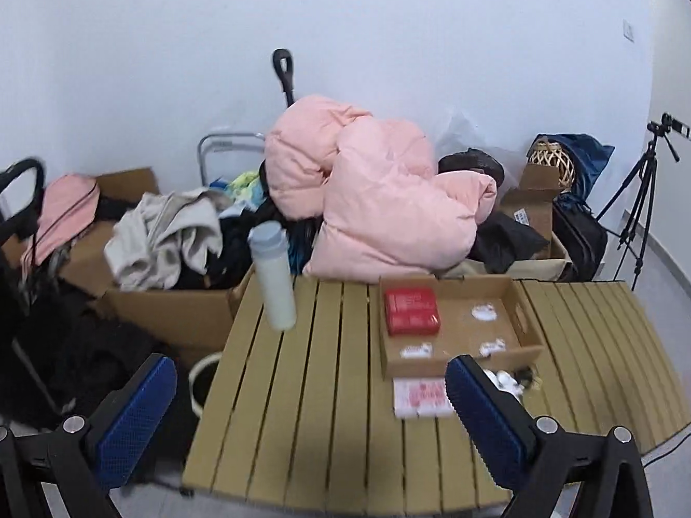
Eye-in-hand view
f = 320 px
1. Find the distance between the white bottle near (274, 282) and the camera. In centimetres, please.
57.6 cm
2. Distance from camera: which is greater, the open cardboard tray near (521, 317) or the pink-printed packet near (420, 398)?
the open cardboard tray
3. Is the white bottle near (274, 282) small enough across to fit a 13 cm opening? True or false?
true
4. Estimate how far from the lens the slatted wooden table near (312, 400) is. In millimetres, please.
523 mm
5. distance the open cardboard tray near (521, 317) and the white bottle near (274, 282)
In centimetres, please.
51.7 cm
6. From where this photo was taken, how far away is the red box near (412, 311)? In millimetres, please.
615 mm
